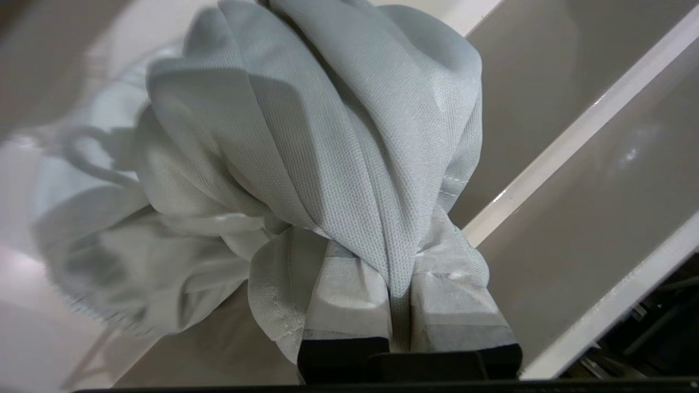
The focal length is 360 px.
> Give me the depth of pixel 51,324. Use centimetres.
29.8 cm.
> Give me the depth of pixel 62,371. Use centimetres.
31.0 cm.
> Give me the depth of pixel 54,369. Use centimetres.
30.8 cm.
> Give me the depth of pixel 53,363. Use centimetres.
30.6 cm.
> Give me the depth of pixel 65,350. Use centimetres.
30.7 cm.
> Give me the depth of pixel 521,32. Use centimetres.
26.4 cm.
